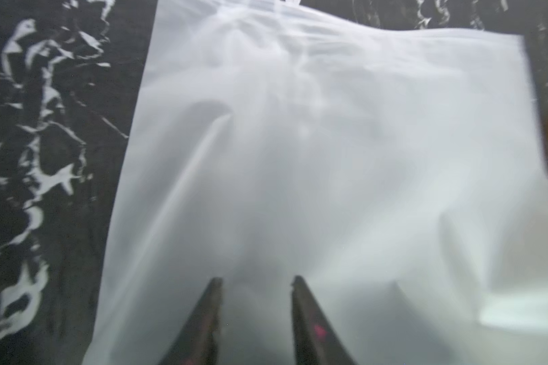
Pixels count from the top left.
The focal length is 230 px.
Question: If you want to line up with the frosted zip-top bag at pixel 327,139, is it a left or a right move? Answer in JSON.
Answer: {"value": "right"}

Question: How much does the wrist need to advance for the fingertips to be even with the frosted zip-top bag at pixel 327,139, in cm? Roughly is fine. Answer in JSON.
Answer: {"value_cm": 7}

